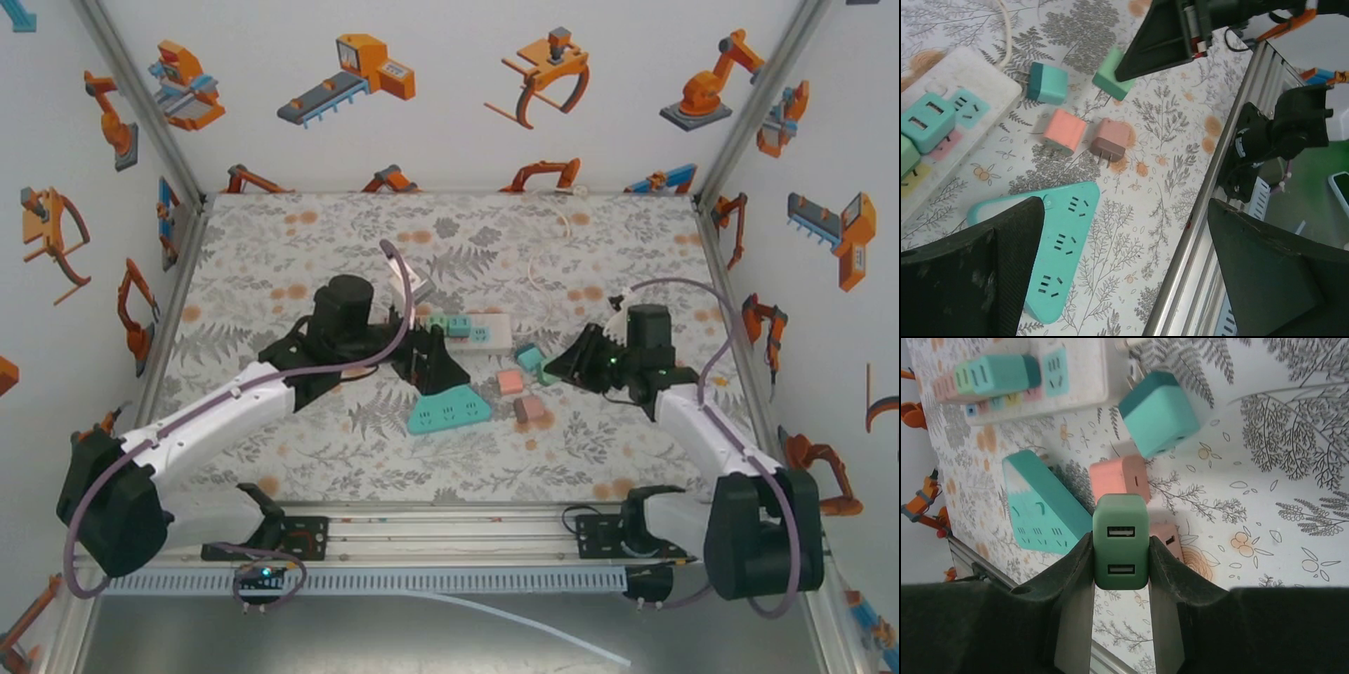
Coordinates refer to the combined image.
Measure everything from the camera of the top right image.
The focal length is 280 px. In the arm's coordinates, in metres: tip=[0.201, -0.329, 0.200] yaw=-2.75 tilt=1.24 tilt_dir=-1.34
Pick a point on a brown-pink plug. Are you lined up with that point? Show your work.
Brown-pink plug: pixel (1109, 137)
Going straight down, the gripper lands at: (1061, 231)
Offset right in the picture: about 0.052 m
Offset up in the picture: about 0.119 m
Picture right, in the arm's axes = (cos(yaw), sin(yaw)) = (cos(-2.75), sin(-2.75)) = (-0.924, -0.382)
Picture up, in the arm's axes = (-sin(yaw), cos(yaw)) = (0.382, -0.924)
Move = offset right * picture right + offset up * picture up = 0.052 * (-0.924, -0.382) + 0.119 * (0.382, -0.924) = (-0.003, -0.130) m
Target = tip + move = (0.201, -0.329) + (-0.003, -0.130) = (0.198, -0.459) m
Length of the move = sqrt((-0.003)^2 + (-0.130)^2) = 0.130 m
Lined up (within 0.02 m)? 0.130 >= 0.02, so no
